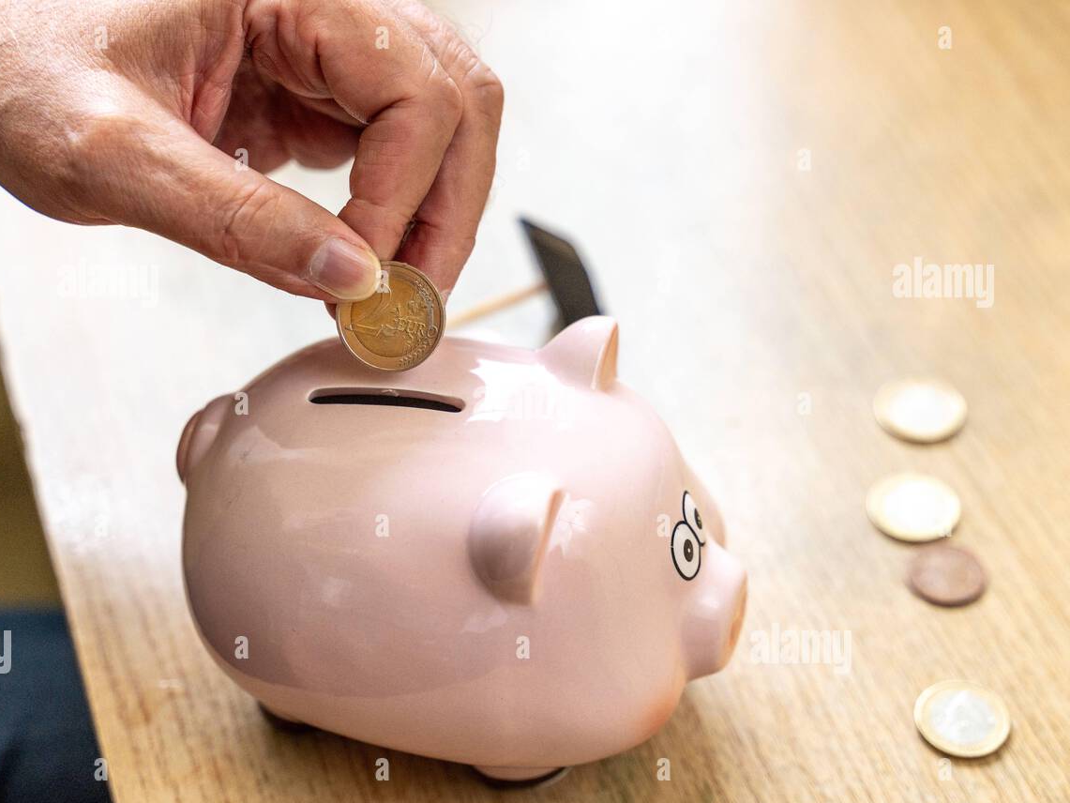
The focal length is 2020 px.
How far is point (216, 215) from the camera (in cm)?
46.3
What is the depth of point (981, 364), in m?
0.645
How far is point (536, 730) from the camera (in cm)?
48.8
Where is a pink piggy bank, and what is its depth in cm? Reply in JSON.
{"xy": [455, 552], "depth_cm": 47.3}
